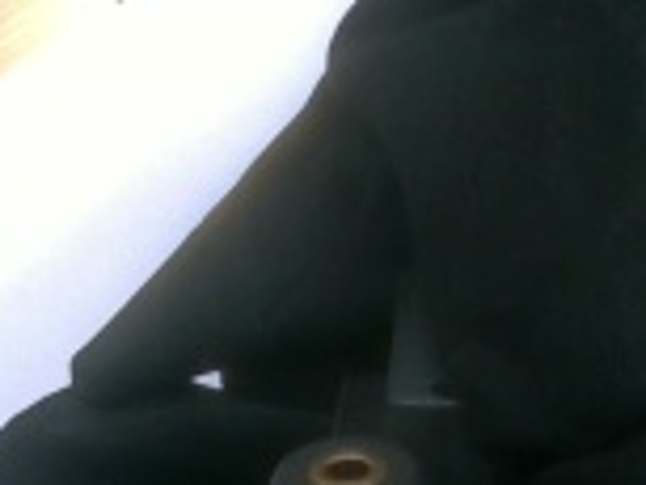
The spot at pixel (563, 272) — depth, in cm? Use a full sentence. Measured from the camera, the spot at pixel (563, 272) is 8.7 cm away.
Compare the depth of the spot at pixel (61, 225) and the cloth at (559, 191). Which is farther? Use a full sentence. Of the spot at pixel (61, 225) and the cloth at (559, 191), the more remote from the camera is the spot at pixel (61, 225).
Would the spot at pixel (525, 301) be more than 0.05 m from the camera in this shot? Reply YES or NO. YES.
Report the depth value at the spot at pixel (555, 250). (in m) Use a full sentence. The camera is separated from the spot at pixel (555, 250) by 0.088 m.
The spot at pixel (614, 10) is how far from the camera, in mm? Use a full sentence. Relative to the camera, the spot at pixel (614, 10) sits at a depth of 92 mm.
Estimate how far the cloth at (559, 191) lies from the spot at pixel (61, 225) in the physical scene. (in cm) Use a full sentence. The estimated distance from the cloth at (559, 191) to the spot at pixel (61, 225) is 36.2 cm.
